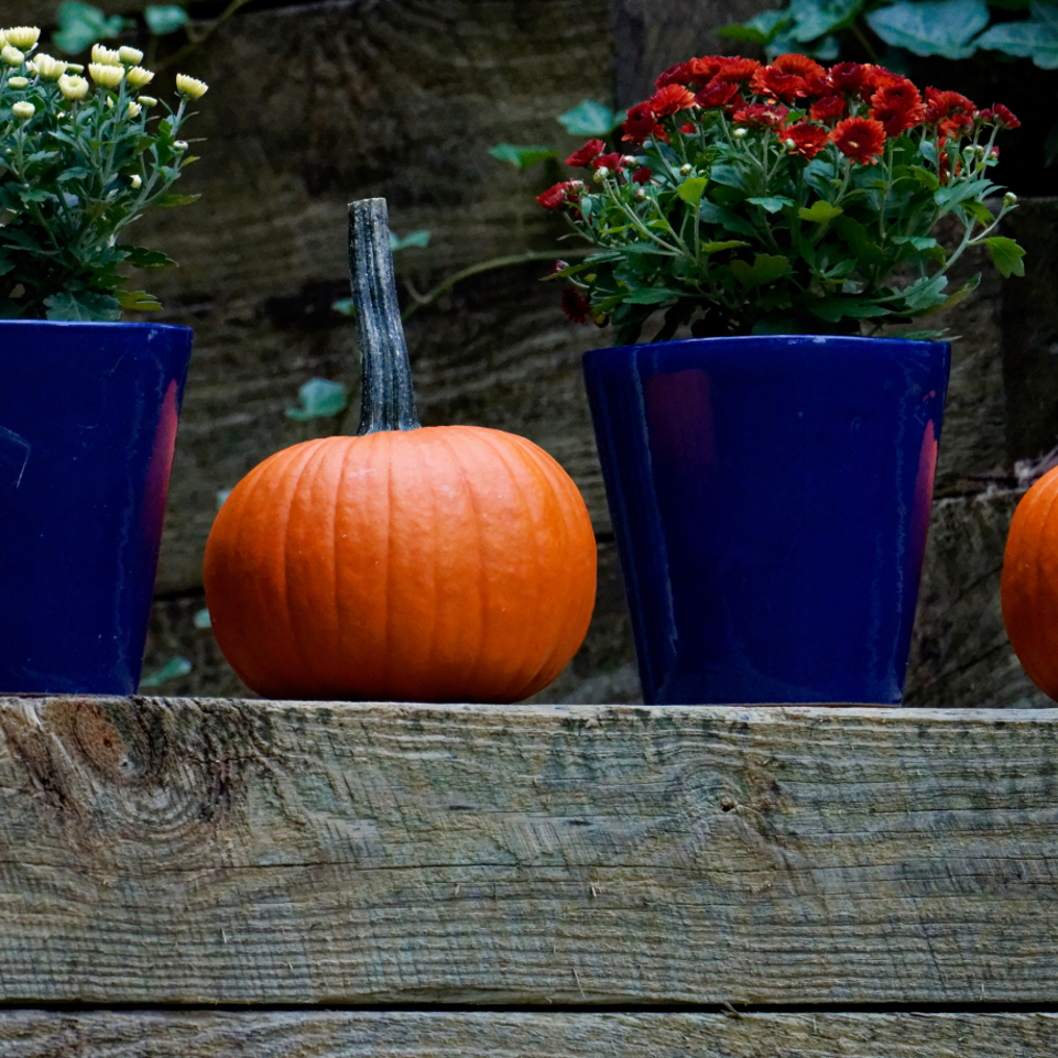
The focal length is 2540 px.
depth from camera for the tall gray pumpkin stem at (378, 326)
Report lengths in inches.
about 47.0 inches

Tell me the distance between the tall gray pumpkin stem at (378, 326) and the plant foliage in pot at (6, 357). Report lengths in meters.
about 0.175 meters

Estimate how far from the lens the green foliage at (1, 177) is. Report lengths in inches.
about 46.4 inches

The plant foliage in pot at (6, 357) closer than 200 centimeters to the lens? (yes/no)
yes

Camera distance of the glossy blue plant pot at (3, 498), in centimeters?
about 115.1 centimeters

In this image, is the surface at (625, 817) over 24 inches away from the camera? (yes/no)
yes

